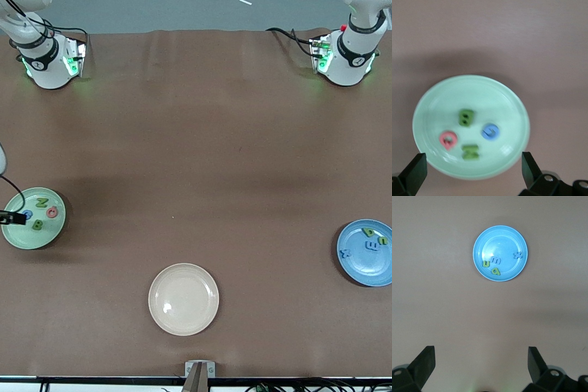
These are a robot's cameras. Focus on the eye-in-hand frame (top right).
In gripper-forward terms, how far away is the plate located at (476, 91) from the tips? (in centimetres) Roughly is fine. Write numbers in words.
twelve centimetres

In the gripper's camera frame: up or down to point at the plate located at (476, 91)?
up

